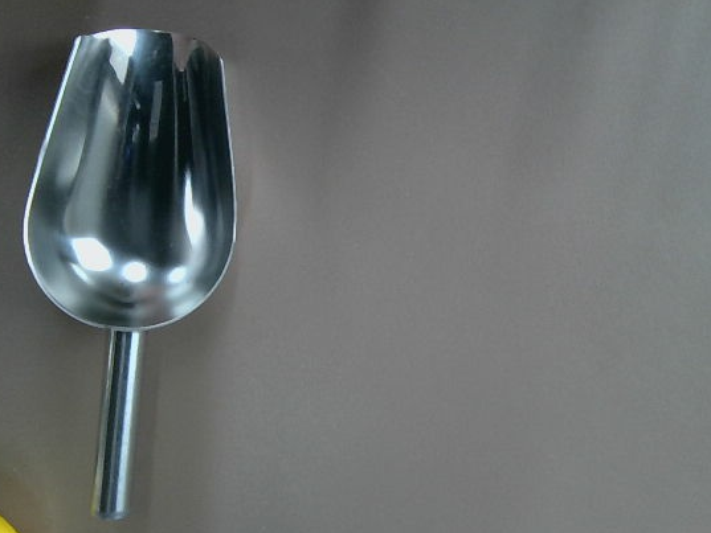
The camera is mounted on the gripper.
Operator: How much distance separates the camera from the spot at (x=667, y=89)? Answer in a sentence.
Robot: The camera sees the spot at (x=667, y=89) at a depth of 329 mm.
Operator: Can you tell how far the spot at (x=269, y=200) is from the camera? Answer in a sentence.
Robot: The photo places the spot at (x=269, y=200) at a depth of 332 mm.
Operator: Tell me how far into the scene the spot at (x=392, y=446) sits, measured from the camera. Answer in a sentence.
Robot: Measured from the camera, the spot at (x=392, y=446) is 360 mm away.
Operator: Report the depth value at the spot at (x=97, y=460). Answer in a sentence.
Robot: The range from the camera to the spot at (x=97, y=460) is 300 mm.
